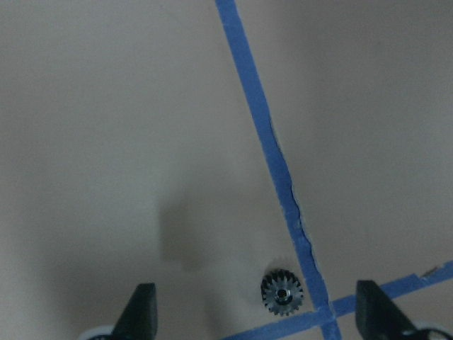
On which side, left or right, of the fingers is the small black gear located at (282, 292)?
Right.
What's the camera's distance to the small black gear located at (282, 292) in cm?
17.9 cm.
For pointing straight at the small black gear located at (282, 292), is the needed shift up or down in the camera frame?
Down.
